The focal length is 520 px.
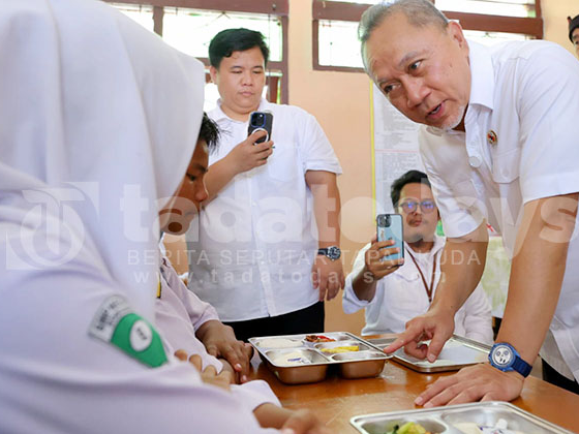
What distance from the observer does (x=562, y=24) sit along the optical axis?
12.6 feet

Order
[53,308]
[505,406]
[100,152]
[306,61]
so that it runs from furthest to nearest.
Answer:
[306,61] > [505,406] > [100,152] > [53,308]

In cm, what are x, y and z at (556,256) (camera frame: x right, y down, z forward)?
(54, 8, 104)

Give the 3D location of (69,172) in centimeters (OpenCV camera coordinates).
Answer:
(-26, -5, 60)

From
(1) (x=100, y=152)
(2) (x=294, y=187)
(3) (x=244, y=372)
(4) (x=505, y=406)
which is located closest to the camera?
(1) (x=100, y=152)

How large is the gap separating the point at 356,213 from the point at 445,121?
2428 mm

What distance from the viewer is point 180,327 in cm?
119

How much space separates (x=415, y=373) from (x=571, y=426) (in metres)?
0.38

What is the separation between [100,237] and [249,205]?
1.52 m

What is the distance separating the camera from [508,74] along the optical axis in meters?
1.20

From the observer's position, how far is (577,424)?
853mm

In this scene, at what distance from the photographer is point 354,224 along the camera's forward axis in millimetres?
3722

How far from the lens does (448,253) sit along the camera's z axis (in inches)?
61.7

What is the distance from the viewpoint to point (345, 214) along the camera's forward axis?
376cm

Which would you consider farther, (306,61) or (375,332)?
(306,61)

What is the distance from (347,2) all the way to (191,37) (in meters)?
1.15

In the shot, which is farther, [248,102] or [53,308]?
[248,102]

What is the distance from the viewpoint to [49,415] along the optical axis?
0.45 metres

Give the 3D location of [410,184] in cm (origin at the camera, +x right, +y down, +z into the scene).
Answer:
(62, -17, 263)

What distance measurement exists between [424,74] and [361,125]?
2.53m

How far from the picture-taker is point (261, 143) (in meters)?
2.02

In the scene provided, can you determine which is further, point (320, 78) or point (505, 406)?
point (320, 78)

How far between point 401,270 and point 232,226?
84 centimetres
